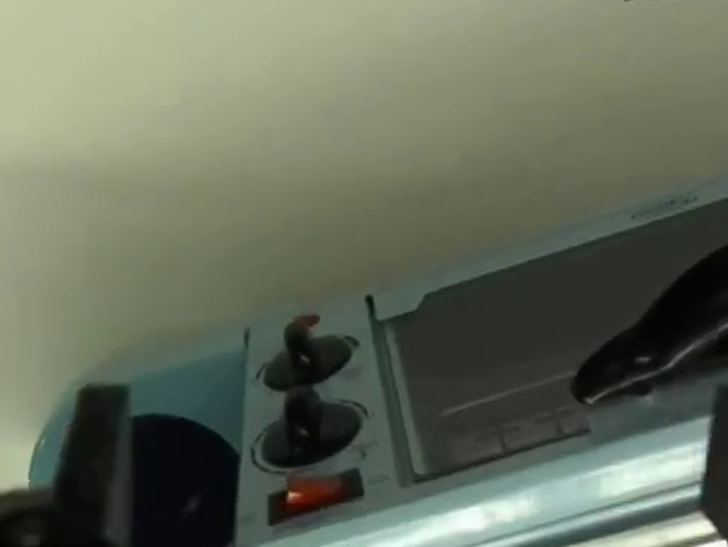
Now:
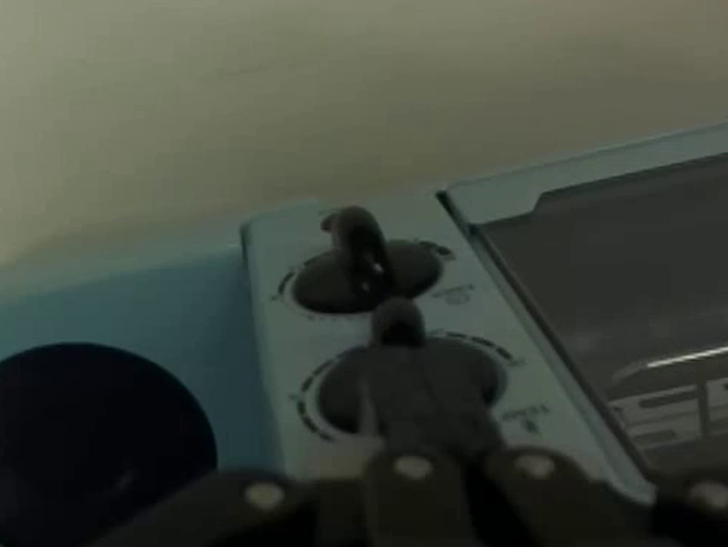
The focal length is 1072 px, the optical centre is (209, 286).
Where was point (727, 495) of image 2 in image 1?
on the gripper
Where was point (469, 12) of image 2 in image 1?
[373, 193]
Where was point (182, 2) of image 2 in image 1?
[184, 217]
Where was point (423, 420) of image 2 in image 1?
on the gripper
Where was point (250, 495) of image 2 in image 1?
on the gripper
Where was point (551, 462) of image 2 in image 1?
on the gripper
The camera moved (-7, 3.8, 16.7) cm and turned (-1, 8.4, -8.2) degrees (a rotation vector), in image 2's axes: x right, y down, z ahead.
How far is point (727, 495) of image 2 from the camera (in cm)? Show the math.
Match in image 1: it moves with the camera, so can't triangulate
Depth by eye ≈ 11.9 cm
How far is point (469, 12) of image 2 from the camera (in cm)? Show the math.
Match in image 1: (373, 193)
Lens distortion: small
Without the rotation = (373, 193) rotated by (1, -8.4, 8.2) degrees = (228, 188)
Parallax in x = 228 - 469 = -241 px
Pixels from centre = 228 - 209 = 19 px
Depth = (focal length × move right - pixels from centre × move ahead) / parallax = (1072 × (-7) - 19 × 16.7) / (-241) = (-7504 - 317.3) / (-241) = -7821.3 / (-241) = 32.5 cm
